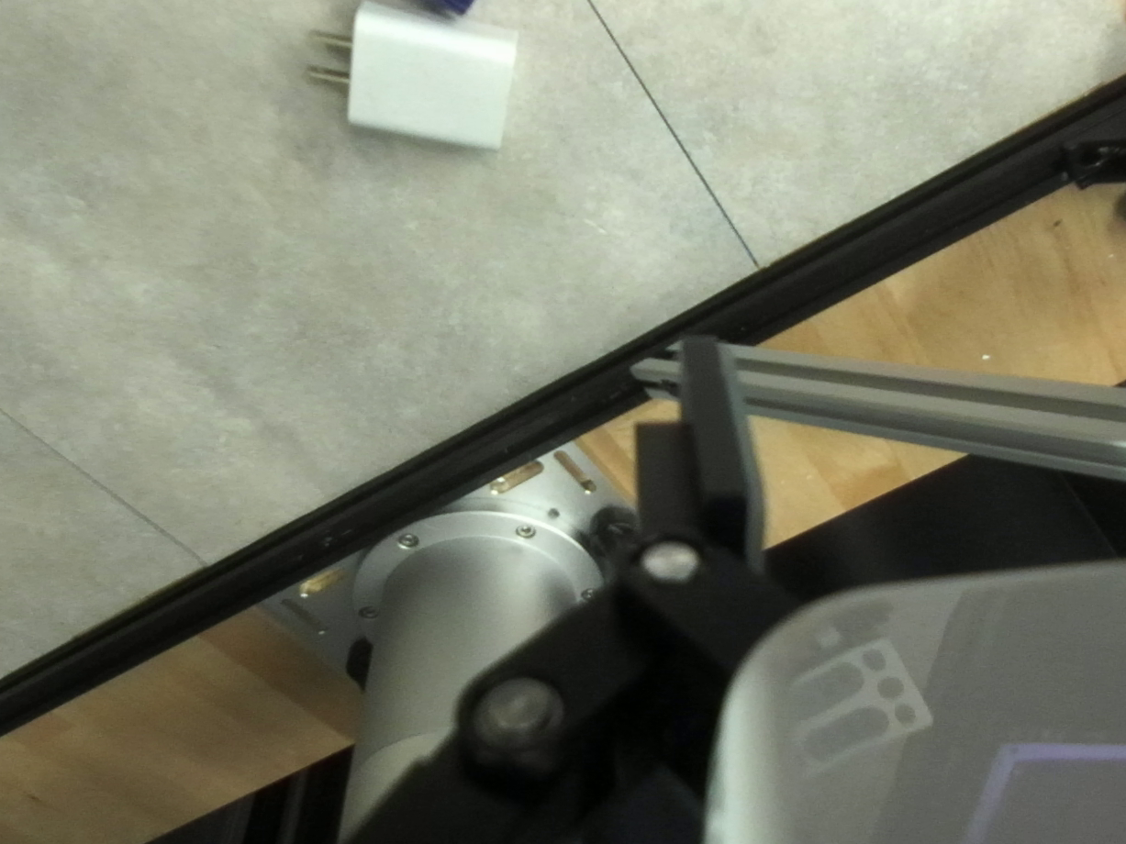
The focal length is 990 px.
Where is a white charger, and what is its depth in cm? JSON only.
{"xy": [431, 64], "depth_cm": 32.2}
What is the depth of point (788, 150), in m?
0.38
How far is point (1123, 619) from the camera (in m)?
0.08
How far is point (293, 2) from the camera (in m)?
0.33
